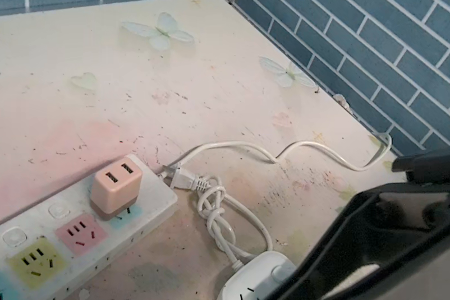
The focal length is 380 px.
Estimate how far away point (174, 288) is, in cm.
38.7
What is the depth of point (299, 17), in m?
0.795
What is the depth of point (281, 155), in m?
0.565
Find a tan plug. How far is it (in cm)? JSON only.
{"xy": [114, 189], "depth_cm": 34.4}
